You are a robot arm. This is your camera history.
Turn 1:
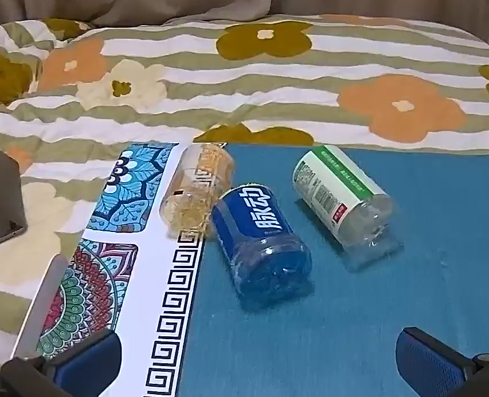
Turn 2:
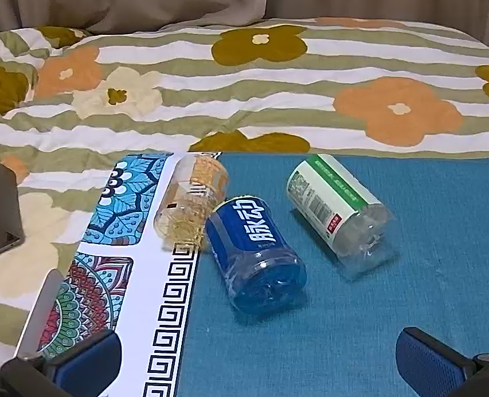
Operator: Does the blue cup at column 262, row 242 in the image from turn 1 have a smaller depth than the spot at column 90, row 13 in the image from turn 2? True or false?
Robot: true
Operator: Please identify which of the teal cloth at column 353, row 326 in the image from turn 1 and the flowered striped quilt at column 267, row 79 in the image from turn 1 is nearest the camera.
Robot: the teal cloth
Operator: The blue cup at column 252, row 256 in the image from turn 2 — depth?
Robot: 32.6 cm
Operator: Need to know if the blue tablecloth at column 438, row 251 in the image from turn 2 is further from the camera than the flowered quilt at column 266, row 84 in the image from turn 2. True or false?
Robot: false
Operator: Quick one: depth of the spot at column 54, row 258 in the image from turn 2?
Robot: 66.6 cm
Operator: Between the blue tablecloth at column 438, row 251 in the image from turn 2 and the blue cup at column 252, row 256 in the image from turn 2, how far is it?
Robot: 19.5 cm
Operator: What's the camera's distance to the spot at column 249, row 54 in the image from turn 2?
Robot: 111.3 cm
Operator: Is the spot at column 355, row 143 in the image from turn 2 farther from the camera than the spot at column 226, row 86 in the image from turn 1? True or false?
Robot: false
